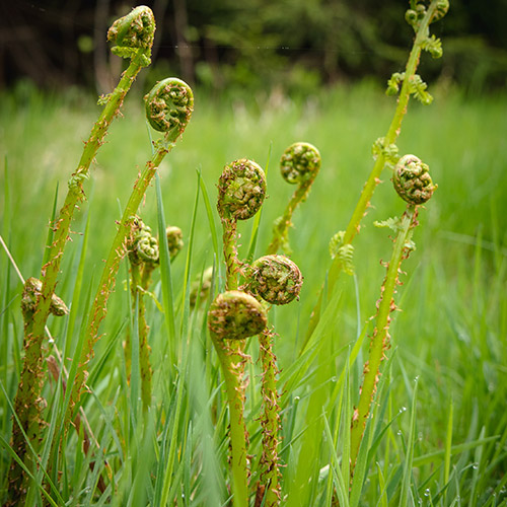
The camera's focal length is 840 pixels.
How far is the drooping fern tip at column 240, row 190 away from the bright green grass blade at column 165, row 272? 7.4 centimeters.
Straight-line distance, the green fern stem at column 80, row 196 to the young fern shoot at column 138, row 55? 8.7 centimeters.
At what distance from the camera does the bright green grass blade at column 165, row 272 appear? 49.2 centimeters.
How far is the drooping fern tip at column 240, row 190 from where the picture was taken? 45.3 centimeters.
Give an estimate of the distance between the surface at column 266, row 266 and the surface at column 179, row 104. 10.4 centimeters.
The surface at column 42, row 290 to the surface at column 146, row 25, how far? 16.5 centimeters.
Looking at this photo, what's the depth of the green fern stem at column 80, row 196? 48.6 centimeters.
